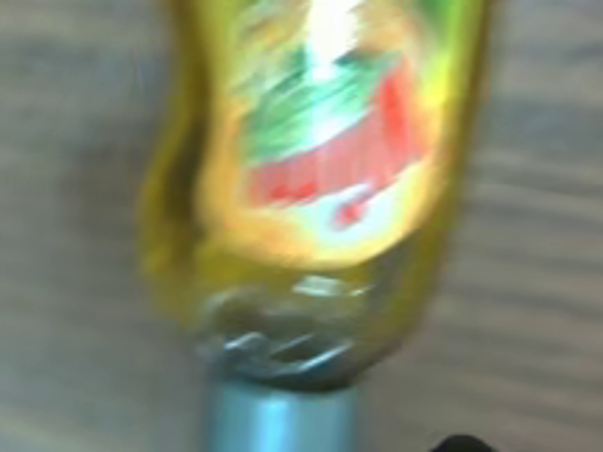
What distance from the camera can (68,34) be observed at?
19.3 cm

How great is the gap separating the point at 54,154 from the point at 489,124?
9.5 cm

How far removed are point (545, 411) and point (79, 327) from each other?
0.106 metres

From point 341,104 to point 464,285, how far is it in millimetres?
72

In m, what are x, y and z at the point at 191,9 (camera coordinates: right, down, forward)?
(-0.020, -0.039, 0.161)

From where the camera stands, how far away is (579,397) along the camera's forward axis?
218mm

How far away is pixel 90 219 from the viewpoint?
201mm

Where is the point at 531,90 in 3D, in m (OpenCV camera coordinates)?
(0.048, -0.029, 0.204)

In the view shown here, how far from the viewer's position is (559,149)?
0.678ft

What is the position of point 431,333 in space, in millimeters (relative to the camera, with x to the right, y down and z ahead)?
(27, 23, 213)

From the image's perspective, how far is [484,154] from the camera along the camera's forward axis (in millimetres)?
206

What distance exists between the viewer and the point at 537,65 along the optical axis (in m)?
0.203

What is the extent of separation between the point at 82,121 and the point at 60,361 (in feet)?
0.185

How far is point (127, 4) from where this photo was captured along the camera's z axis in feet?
0.632

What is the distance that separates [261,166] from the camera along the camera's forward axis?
15.8cm

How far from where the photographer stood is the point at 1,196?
19.9cm
